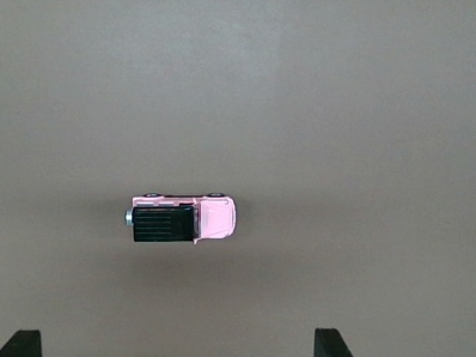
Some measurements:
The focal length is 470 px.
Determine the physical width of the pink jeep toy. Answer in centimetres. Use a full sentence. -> A grasp on the pink jeep toy requires a jaw opening of about 5.3 cm.
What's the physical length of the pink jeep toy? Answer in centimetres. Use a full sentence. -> Based on the photo, the length of the pink jeep toy is estimated at 13.0 cm.
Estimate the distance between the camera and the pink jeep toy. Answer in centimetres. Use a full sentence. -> Along the camera's viewing axis, the pink jeep toy is 53.8 cm out.
